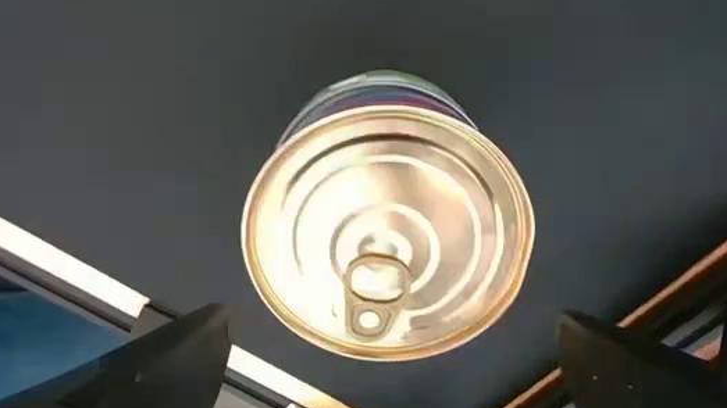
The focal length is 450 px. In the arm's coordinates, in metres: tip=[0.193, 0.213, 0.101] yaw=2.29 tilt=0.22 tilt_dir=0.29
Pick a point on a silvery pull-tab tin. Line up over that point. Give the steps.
Silvery pull-tab tin: at (388, 224)
Where the gripper would land: (397, 254)
Error right in the picture ≈ -0.003 m
Error up in the picture ≈ 0.010 m
Picture right, in the arm's axes = (cos(yaw), sin(yaw)) = (cos(2.29), sin(2.29)) = (-0.659, 0.752)
Picture up, in the arm's axes = (-sin(yaw), cos(yaw)) = (-0.752, -0.659)
Move = error right × picture right + error up × picture up = -0.003 × (-0.659, 0.752) + 0.010 × (-0.752, -0.659) = (-0.006, -0.009) m
Target = tip + move = (0.193, 0.213) + (-0.006, -0.009) = (0.187, 0.204) m
Length of the move = √((-0.006)² + (-0.009)²) = 0.011 m
Lined up already (within 0.02 m)? 0.011 < 0.02, so yes
